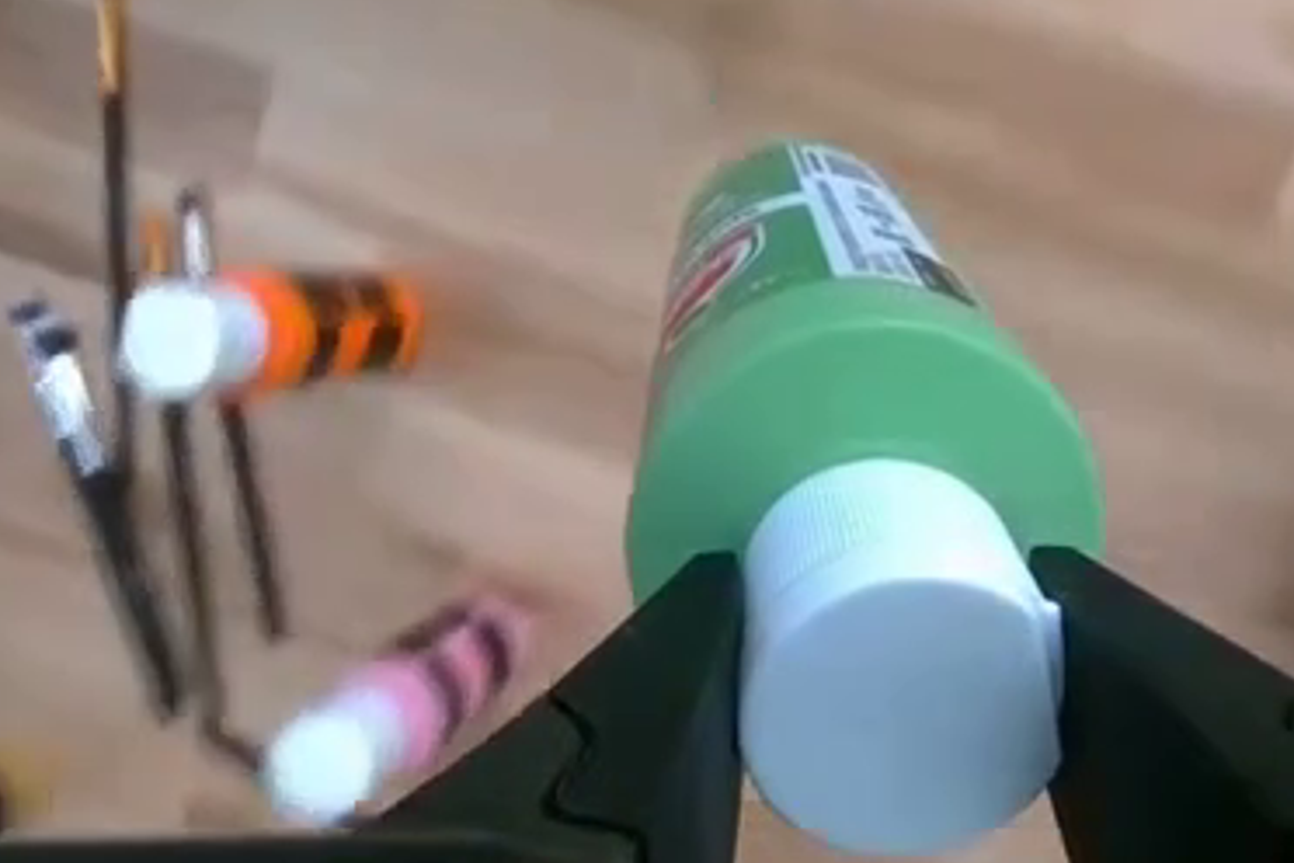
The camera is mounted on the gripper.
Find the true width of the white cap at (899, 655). 0.024 meters
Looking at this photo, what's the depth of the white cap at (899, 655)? 0.085 meters
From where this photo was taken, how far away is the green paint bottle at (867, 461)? 0.103 meters
